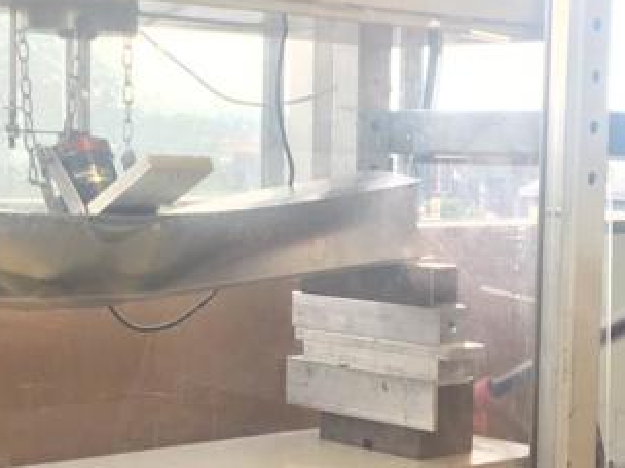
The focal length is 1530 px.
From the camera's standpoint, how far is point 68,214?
3.89 ft

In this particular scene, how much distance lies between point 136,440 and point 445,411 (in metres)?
0.28

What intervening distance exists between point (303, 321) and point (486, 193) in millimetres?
212

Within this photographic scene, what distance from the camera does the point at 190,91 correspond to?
1.40 metres

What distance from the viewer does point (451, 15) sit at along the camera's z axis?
130 centimetres

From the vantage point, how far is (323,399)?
1.45 m

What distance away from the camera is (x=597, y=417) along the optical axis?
1.42m

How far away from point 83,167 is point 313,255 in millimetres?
228

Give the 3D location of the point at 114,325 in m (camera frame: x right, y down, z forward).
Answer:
(-0.17, 0.08, 1.34)

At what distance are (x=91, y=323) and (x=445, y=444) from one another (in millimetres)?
340

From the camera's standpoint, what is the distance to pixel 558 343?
1381mm

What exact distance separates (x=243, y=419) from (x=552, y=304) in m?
0.31

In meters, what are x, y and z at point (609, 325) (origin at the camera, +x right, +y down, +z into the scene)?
(0.33, 0.10, 1.67)

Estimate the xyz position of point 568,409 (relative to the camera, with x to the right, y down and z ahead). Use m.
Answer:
(0.23, 0.16, 1.38)

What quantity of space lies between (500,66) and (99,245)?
440 mm

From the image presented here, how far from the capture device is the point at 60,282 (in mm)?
1175

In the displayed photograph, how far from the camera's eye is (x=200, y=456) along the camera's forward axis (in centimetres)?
138

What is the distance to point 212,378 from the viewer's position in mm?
1415
